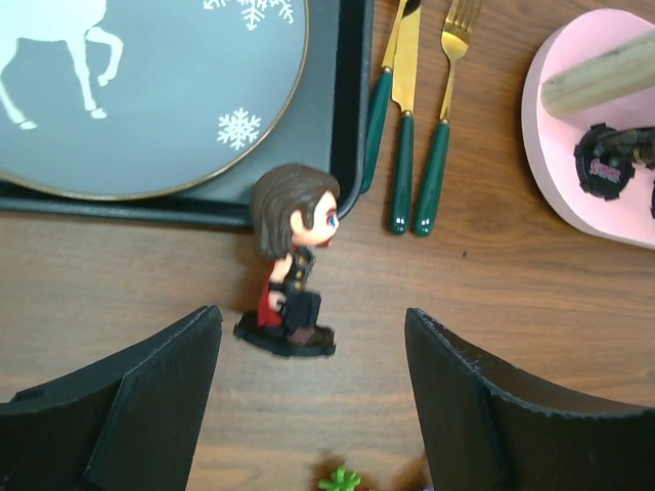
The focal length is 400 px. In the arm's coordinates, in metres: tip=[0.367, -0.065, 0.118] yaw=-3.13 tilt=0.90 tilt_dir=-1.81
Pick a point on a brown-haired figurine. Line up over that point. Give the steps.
Brown-haired figurine: pixel (294, 196)
Going straight down, the gripper lands at: (285, 301)
Gap right in the image ≈ 0.003 m
Gap up in the image ≈ 0.051 m
Image right, in the arm's axes = (cos(yaw), sin(yaw)) = (cos(-3.13), sin(-3.13)) = (-1.000, -0.012)
Image up, in the arm's axes = (-sin(yaw), cos(yaw)) = (0.012, -1.000)
Move = gap right · image right + gap up · image up = 0.003 · (-1.000, -0.012) + 0.051 · (0.012, -1.000) = (-0.002, -0.051) m
Goal = tip + move = (0.367, -0.065) + (-0.002, -0.051) = (0.365, -0.116) m
Distance to move = √((-0.002)² + (-0.051)²) = 0.051 m
Lined up to begin with (within 0.02 m)? 0.051 ≥ 0.02, so no
